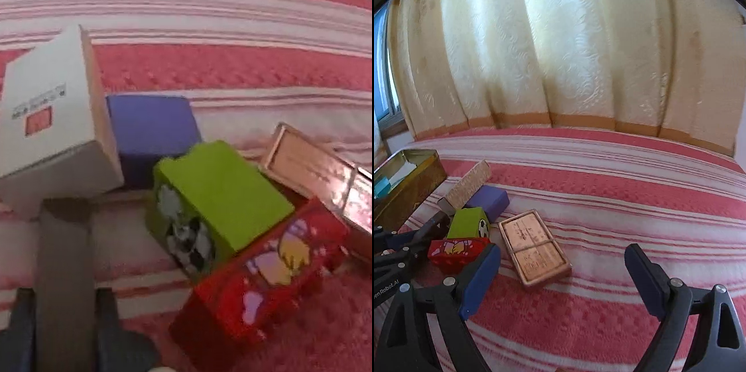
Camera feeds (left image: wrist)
In this picture, how far from the camera is the green block near <215, 197>?
128 millimeters
Depth reading at the purple block near <150, 129>?
161 millimeters
For the flat copper case near <332, 184> and the tilted white box near <50, 122>, how much farther from the camera is the first?
39 millimeters
How far off is the red printed block near <260, 276> from whoever took this picture?
112 millimeters
hey which is further back, point <234, 194> or point <123, 216>
Point <123, 216>
Please report the distance between the lens and point <113, 336>.
93 millimeters
Give me the direct distance from the tilted white box near <50, 122> to the flat copper case near <332, 184>.
118 millimeters
Taking 200 millimeters as the threshold, is point <142, 223> beyond it from the camera?
No
